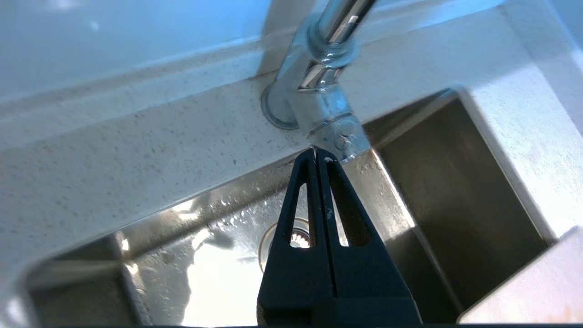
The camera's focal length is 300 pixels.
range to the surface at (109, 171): 27 cm
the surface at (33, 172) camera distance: 25 cm
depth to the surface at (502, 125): 43 cm
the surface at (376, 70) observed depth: 40 cm
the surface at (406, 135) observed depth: 47 cm
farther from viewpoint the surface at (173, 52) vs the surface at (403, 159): The surface at (403, 159)
